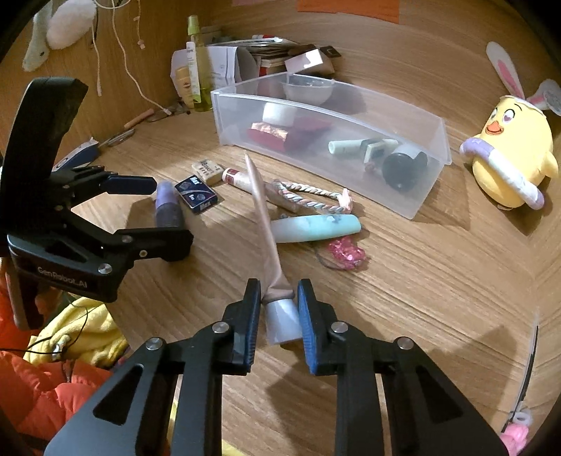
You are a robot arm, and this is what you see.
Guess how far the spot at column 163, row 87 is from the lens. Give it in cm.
40

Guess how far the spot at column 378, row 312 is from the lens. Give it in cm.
13

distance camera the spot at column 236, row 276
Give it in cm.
15

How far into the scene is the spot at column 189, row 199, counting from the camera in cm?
19

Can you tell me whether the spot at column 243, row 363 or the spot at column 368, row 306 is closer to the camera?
spot at column 243, row 363

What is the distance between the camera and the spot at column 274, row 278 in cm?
12

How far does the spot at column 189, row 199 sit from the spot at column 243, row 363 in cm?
17

